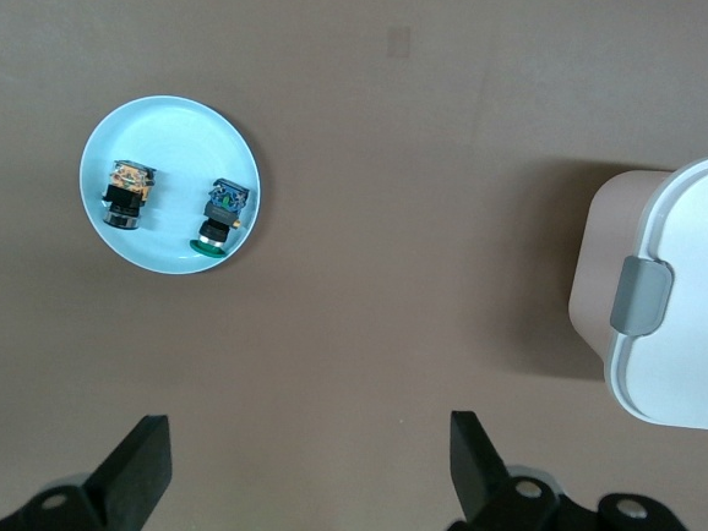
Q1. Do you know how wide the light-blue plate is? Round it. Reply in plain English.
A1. 7 inches, roughly.

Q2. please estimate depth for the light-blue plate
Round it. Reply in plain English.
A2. 19 inches or so.

